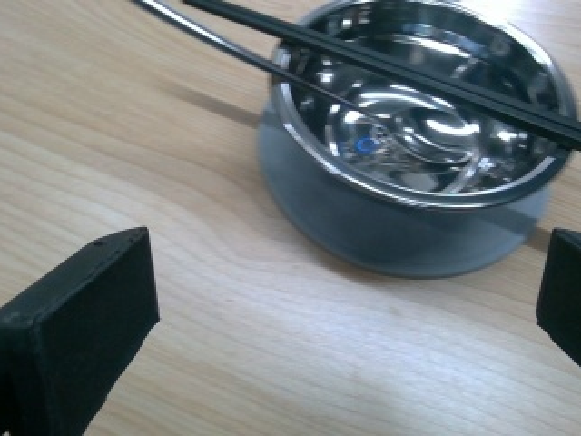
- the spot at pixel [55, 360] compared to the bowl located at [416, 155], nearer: the spot at pixel [55, 360]
